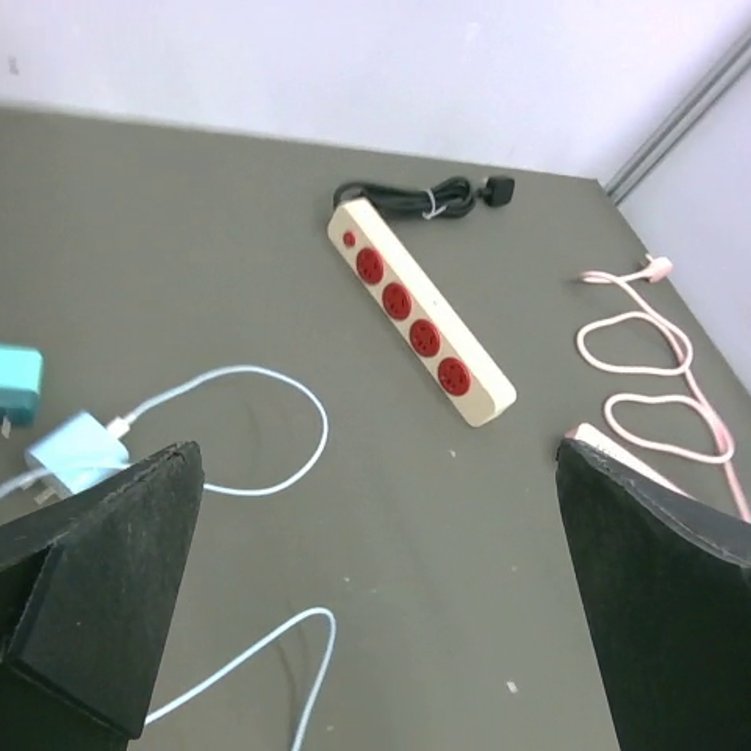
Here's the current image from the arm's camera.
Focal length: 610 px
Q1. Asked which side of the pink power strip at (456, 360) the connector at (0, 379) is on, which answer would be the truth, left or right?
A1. Left

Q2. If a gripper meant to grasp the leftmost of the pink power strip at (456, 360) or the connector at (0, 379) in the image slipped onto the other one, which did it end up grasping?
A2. The pink power strip

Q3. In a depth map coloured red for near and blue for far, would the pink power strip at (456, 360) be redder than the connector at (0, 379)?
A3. No

